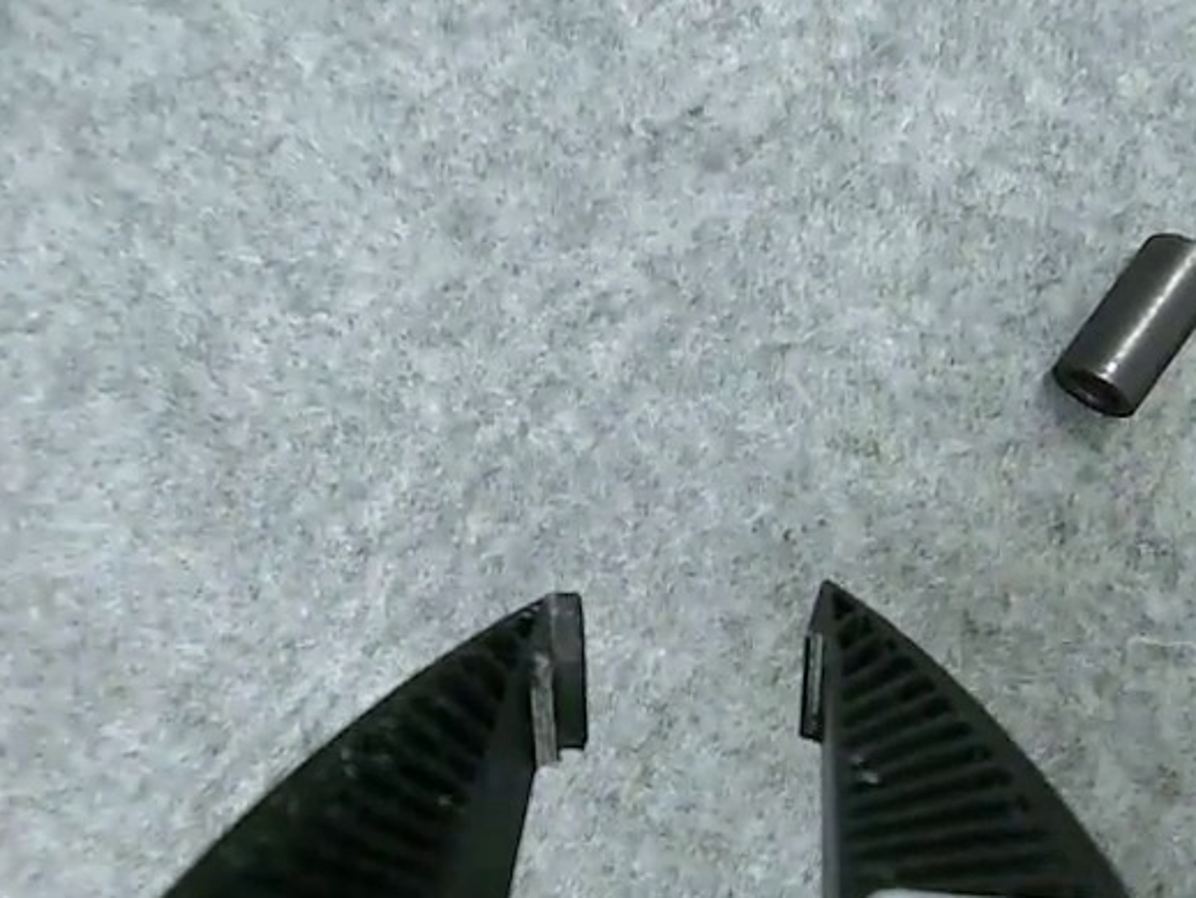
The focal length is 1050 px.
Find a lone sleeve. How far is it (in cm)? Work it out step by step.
Location: (1141, 322)
Edge pixels: (1105, 296), (1178, 349)
Size in pixels = √((1178 - 1105)² + (349 - 296)²) = 90 px
Real size ≈ 1.5 cm
Distance from the camera = focal length × real size / size in pixels = 1050 × 1.5 / 90 = 17.5 cm
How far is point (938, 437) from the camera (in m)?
0.195
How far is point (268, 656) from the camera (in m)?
0.182
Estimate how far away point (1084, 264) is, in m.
0.198
